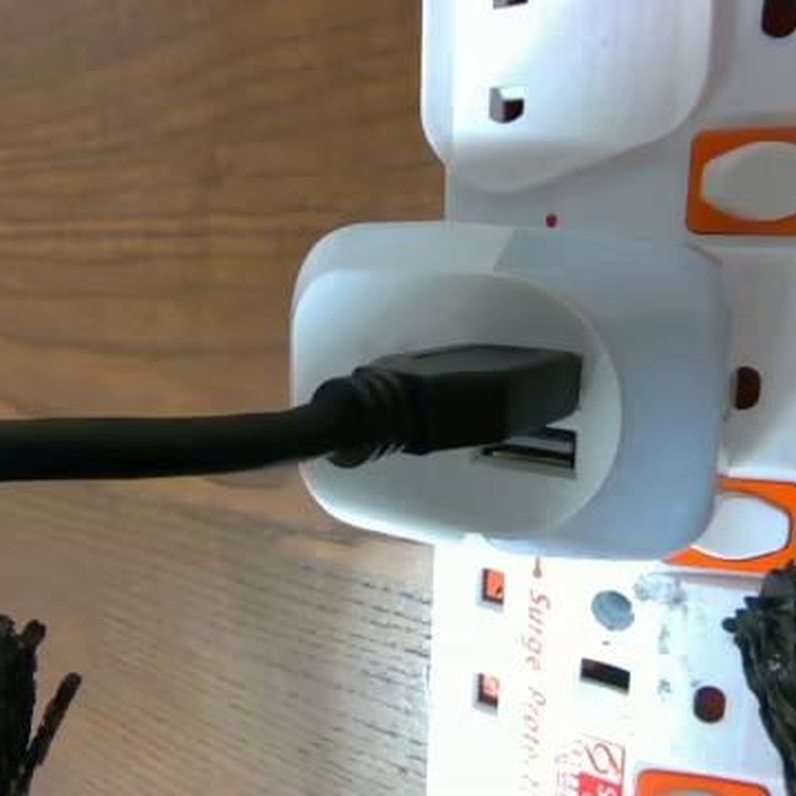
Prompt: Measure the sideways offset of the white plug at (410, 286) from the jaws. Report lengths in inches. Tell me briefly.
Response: My estimate is 0.3 in right.

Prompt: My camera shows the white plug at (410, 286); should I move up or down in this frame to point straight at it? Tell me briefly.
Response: Should be up.

